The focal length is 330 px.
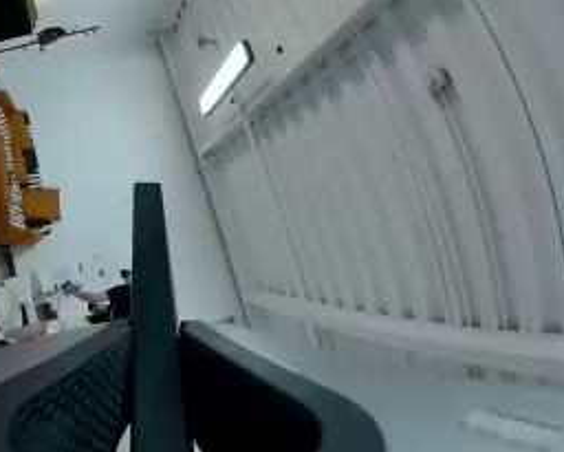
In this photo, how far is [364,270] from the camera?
256.4cm

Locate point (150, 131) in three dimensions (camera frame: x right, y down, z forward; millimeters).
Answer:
(-1575, -1172, 3768)

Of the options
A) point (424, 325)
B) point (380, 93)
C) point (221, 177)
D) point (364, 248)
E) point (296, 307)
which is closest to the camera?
point (380, 93)

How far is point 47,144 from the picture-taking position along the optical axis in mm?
3088

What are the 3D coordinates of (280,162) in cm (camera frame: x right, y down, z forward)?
(0.3, -55.6, 296.8)

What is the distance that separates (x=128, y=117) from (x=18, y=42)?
1.698 meters

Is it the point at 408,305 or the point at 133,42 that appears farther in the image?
the point at 133,42

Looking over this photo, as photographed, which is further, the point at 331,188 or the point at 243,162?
the point at 243,162

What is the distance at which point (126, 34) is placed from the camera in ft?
11.719

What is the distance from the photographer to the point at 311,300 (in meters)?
3.263

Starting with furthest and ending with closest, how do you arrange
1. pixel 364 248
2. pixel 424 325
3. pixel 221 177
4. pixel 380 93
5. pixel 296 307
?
pixel 221 177 > pixel 296 307 > pixel 364 248 > pixel 424 325 > pixel 380 93

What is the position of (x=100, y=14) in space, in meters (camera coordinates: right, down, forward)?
(-1.965, -2.491, 2.950)

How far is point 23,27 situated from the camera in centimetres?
120.8

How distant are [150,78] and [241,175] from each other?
1831mm

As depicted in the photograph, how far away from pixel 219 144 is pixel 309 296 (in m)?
1.836

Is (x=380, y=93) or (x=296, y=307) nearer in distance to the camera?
(x=380, y=93)

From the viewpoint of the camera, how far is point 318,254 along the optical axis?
116.89 inches

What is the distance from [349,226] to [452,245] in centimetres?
79.7

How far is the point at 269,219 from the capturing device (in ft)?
11.400

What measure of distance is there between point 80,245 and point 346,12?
3.406m

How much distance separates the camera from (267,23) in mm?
2401

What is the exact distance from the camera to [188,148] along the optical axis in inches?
158.25

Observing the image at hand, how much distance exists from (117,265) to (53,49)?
9.592ft
